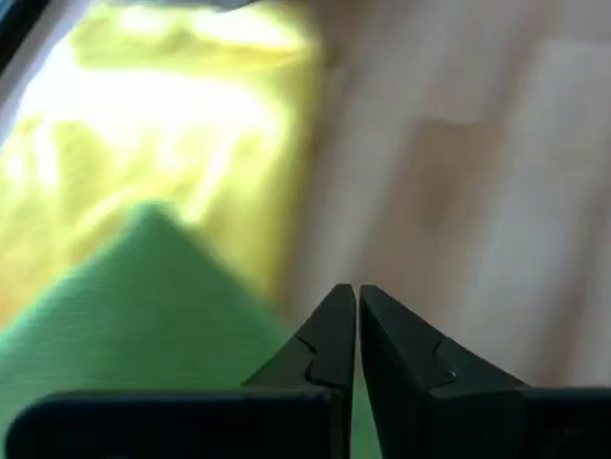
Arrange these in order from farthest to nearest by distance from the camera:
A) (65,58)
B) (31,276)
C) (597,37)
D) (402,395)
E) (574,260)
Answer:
(65,58) → (31,276) → (597,37) → (574,260) → (402,395)

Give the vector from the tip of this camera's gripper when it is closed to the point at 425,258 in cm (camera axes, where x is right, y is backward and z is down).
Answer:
(3.3, -5.3, -0.9)

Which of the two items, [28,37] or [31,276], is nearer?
[31,276]

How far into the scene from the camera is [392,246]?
16.8 cm

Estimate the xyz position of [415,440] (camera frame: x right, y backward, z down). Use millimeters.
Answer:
(17, -63, 33)

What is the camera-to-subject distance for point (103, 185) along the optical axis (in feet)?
0.787

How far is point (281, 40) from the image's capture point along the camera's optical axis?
0.228 m

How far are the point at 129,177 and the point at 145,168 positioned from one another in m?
0.011

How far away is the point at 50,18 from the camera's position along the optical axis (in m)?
0.334

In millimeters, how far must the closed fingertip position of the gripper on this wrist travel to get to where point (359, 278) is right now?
60

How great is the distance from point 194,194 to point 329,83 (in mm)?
89

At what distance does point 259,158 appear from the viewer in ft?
0.675

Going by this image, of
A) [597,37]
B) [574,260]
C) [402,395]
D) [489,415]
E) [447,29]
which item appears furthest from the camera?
[447,29]

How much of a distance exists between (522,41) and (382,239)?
109mm

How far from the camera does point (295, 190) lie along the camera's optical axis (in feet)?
0.638

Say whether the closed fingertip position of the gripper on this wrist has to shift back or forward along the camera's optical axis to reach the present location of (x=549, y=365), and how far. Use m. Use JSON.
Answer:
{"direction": "forward", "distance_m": 0.025}

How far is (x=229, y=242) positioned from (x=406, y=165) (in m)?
0.088

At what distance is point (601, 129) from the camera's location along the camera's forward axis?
0.154 meters

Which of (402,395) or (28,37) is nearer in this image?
(402,395)

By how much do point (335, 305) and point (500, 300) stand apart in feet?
0.281

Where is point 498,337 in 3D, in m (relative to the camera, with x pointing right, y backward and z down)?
(0.068, -0.142, 0.038)

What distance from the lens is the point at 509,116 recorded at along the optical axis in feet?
0.555

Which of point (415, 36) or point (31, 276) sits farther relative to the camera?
point (31, 276)

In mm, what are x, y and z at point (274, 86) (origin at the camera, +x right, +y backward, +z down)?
(-16, -220, -76)

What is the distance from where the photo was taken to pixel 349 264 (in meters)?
0.172

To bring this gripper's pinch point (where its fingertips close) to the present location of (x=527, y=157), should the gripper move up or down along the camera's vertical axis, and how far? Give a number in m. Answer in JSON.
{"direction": "up", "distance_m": 0.049}

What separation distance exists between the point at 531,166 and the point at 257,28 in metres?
0.167
